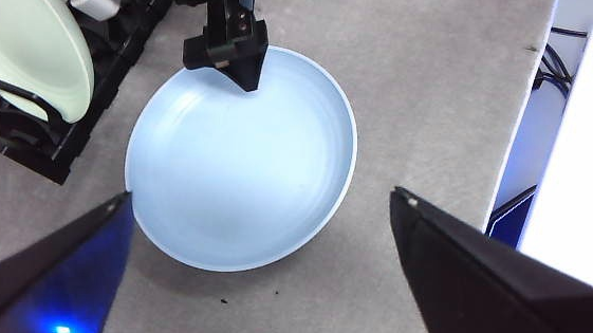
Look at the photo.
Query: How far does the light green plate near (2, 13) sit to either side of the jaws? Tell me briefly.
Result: Roughly 24 centimeters left for the light green plate near (2, 13).
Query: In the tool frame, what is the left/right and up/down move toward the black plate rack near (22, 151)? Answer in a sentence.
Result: It's 20 centimeters left and 11 centimeters down in the gripper's frame.
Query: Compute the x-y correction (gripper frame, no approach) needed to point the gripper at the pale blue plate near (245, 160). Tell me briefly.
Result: Move the gripper 1 centimeter left and 11 centimeters down.
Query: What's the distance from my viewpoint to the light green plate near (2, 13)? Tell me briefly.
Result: Close to 44 centimeters.
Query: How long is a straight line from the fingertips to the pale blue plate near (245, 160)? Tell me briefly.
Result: Distance is 28 centimeters.
